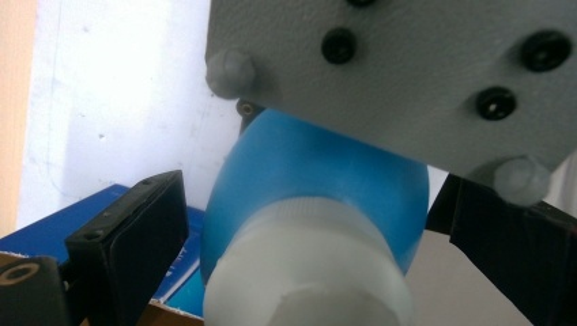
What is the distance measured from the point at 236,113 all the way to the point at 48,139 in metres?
0.241

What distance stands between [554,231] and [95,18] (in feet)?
1.366

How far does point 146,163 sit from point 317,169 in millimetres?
346

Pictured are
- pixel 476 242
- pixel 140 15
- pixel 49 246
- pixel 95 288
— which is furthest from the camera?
pixel 140 15

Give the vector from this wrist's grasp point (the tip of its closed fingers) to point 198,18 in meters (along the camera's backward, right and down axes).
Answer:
(-0.207, -0.109, -0.166)

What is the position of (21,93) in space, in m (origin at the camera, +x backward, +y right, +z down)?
(-0.354, -0.323, -0.085)

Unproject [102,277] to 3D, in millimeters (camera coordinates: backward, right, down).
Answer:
(-62, -40, 24)

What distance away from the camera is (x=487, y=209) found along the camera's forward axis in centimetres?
8.0

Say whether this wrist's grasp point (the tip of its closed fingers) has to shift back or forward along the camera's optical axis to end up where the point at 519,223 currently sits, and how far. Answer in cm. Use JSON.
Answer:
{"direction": "back", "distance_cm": 4.3}

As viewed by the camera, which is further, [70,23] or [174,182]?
[70,23]

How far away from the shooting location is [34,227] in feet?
0.841

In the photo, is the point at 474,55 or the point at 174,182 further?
the point at 174,182

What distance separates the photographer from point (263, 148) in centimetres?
8.9

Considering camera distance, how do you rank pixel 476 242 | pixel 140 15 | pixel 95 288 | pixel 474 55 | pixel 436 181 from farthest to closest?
pixel 436 181
pixel 140 15
pixel 476 242
pixel 95 288
pixel 474 55

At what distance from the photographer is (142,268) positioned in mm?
74

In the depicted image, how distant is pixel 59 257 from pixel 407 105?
0.936ft

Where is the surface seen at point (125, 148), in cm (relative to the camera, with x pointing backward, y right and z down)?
(-36.4, -20.2, -1.8)

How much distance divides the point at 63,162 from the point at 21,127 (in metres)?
0.066

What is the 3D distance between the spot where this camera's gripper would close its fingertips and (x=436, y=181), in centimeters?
30.2

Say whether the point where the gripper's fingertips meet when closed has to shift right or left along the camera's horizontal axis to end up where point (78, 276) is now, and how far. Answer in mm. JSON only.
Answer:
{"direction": "left", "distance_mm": 54}

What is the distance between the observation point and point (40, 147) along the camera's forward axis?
0.369 meters

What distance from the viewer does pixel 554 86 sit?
0.141 feet

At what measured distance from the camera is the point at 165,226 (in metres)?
0.085

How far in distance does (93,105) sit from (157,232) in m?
0.348

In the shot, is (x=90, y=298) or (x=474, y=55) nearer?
(x=474, y=55)

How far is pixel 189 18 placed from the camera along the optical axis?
0.321m

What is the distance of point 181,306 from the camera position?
0.744ft
